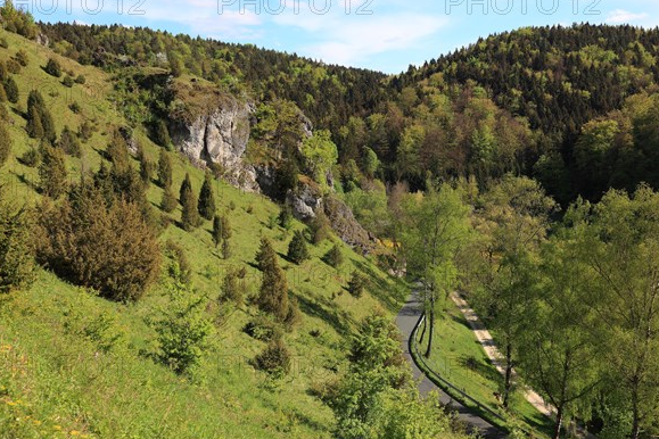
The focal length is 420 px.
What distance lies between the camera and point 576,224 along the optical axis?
47.7m

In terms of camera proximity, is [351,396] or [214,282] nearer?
[351,396]

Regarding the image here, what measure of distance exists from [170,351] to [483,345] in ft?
131

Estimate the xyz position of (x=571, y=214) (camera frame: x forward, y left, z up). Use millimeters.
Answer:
(53888, -31390, 671)

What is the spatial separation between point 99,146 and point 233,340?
24.6 metres

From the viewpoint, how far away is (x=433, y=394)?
14149 mm

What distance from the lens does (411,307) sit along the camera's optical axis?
167 feet

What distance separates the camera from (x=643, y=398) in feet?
63.1

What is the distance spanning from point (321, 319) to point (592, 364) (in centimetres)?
1846

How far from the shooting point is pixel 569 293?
2257 cm

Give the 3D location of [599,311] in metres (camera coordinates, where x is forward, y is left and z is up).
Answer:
(21.25, -13.74, -4.67)

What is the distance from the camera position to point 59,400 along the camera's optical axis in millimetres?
7493

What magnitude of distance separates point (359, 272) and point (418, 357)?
46.9 feet

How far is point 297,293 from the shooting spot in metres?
35.3

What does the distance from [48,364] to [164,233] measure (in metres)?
22.6

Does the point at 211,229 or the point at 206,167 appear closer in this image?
the point at 211,229

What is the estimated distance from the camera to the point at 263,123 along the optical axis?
5772cm

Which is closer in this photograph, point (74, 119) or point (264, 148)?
point (74, 119)

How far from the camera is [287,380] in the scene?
21473 mm

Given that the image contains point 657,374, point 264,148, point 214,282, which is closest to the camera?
point 657,374

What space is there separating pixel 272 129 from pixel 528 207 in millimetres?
34856

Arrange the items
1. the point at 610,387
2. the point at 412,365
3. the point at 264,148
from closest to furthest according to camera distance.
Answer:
the point at 610,387 → the point at 412,365 → the point at 264,148

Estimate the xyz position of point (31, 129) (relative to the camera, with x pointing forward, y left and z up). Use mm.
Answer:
(31316, 22532, 6839)
